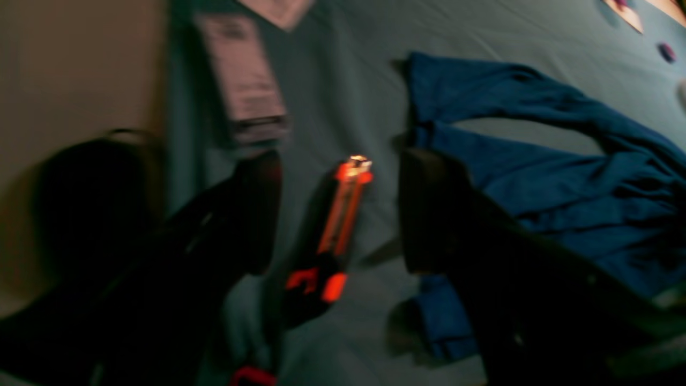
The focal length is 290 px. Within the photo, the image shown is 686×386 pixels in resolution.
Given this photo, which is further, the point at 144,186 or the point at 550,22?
the point at 550,22

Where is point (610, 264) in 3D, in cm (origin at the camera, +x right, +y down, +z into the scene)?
(31.6, 8.3, 34.7)

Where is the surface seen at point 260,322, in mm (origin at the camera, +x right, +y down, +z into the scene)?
(-70, 100, 231)

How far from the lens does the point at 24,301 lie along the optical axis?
19.6 cm

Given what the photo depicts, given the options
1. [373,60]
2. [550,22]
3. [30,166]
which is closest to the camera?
[30,166]

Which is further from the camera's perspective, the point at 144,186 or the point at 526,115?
the point at 526,115

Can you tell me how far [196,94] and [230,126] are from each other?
1.72 inches

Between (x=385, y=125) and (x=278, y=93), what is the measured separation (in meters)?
0.118

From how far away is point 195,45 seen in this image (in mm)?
284

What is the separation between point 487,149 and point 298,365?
310 mm

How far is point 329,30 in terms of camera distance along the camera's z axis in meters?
0.338

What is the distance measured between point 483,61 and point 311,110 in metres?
0.264

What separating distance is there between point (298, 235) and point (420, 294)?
0.406ft

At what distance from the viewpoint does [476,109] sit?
370 mm

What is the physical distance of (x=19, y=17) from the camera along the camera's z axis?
0.245 metres

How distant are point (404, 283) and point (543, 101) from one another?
344 mm

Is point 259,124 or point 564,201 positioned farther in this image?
point 564,201

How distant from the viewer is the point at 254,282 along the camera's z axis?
239mm

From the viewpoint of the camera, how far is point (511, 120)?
38.6 centimetres

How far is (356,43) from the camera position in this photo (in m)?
0.344

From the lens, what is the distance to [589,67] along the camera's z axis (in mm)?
480

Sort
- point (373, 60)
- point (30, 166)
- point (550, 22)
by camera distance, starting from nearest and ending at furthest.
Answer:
point (30, 166) → point (373, 60) → point (550, 22)

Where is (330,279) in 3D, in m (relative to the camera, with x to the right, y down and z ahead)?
(-0.015, 0.067, 0.235)
